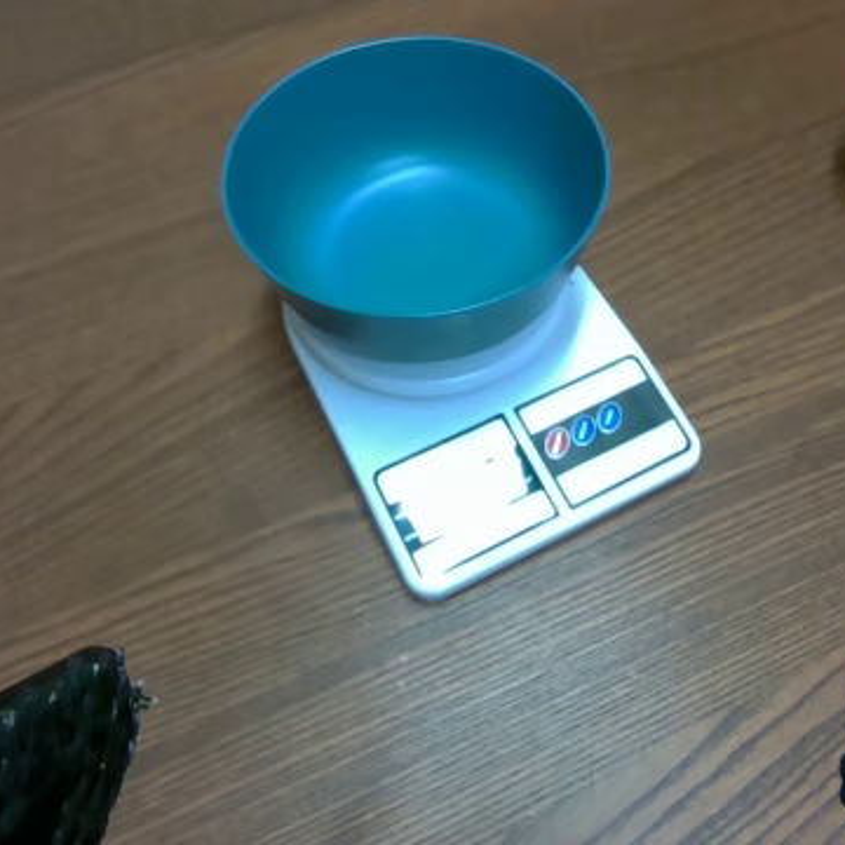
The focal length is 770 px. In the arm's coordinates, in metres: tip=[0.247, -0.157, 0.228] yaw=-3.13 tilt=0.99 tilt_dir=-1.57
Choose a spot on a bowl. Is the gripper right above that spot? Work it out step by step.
Bowl: at (416, 177)
Spot straight below the gripper: (489, 813)
Offset right in the picture ≈ -0.045 m
Offset up in the picture ≈ 0.297 m
Picture right, in the arm's axes = (cos(yaw), sin(yaw)) = (cos(-3.13), sin(-3.13)) = (-1.000, -0.012)
Picture up, in the arm's axes = (-sin(yaw), cos(yaw)) = (0.012, -1.000)
Move = offset right · picture right + offset up · picture up = -0.045 · (-1.000, -0.012) + 0.297 · (0.012, -1.000) = (0.049, -0.296) m
Target = tip + move = (0.247, -0.157) + (0.049, -0.296) = (0.296, -0.453) m
Distance to move = √(0.049² + (-0.296)²) = 0.300 m
Lined up (within 0.02 m)? 0.300 ≥ 0.02, so no
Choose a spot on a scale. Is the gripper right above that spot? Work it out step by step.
Scale: at (524, 456)
Spot straight below the gripper: (489, 813)
Offset right in the picture ≈ 0.014 m
Offset up in the picture ≈ 0.147 m
Picture right, in the arm's axes = (cos(yaw), sin(yaw)) = (cos(-3.13), sin(-3.13)) = (-1.000, -0.012)
Picture up, in the arm's axes = (-sin(yaw), cos(yaw)) = (0.012, -1.000)
Move = offset right · picture right + offset up · picture up = 0.014 · (-1.000, -0.012) + 0.147 · (0.012, -1.000) = (-0.012, -0.147) m
Target = tip + move = (0.247, -0.157) + (-0.012, -0.147) = (0.235, -0.304) m
Distance to move = √((-0.012)² + (-0.147)²) = 0.147 m
Lined up (within 0.02 m)? 0.147 ≥ 0.02, so no
